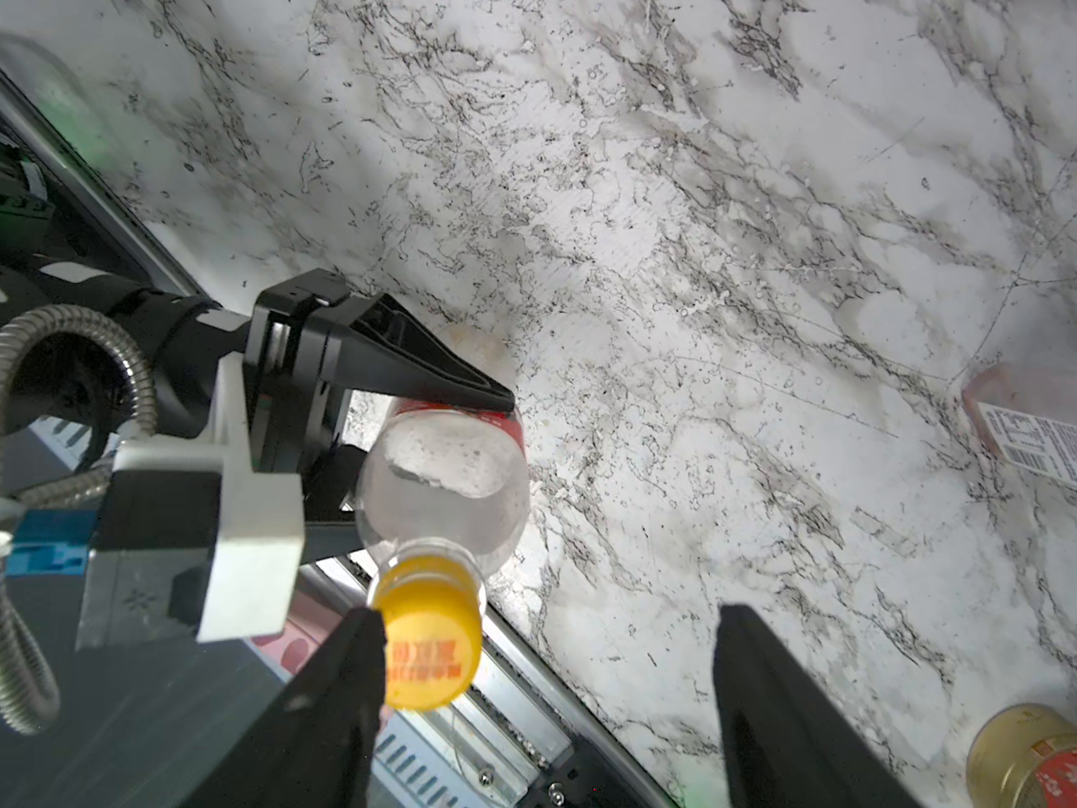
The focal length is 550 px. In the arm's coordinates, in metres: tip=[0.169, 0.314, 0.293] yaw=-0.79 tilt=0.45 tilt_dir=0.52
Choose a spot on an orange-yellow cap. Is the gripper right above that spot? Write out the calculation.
Orange-yellow cap: pixel (427, 593)
Where the gripper would land: (524, 457)
Offset right in the image: about -0.028 m
Offset up in the image: about -0.013 m
Image right, in the arm's axes = (cos(yaw), sin(yaw)) = (cos(-0.79), sin(-0.79)) = (0.704, -0.710)
Image up, in the arm's axes = (-sin(yaw), cos(yaw)) = (0.710, 0.704)
Move = offset right * image right + offset up * image up = -0.028 * (0.704, -0.710) + (-0.013) * (0.710, 0.704) = (-0.029, 0.011) m
Target = tip + move = (0.169, 0.314) + (-0.029, 0.011) = (0.140, 0.325) m
Length of the move = sqrt((-0.029)^2 + 0.011^2) = 0.031 m
Lined up (within 0.02 m)? 0.031 >= 0.02, so no
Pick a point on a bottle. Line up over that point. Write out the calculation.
Bottle: pixel (449, 459)
Where the gripper would land: (524, 457)
Offset right in the image: about -0.028 m
Offset up in the image: about 0.003 m
Image right, in the arm's axes = (cos(yaw), sin(yaw)) = (cos(-0.79), sin(-0.79)) = (0.704, -0.710)
Image up, in the arm's axes = (-sin(yaw), cos(yaw)) = (0.710, 0.704)
Move = offset right * image right + offset up * image up = -0.028 * (0.704, -0.710) + 0.003 * (0.710, 0.704) = (-0.018, 0.022) m
Target = tip + move = (0.169, 0.314) + (-0.018, 0.022) = (0.151, 0.336) m
Length of the move = sqrt((-0.018)^2 + 0.022^2) = 0.028 m
Lined up already (within 0.02 m)? 0.028 >= 0.02, so no
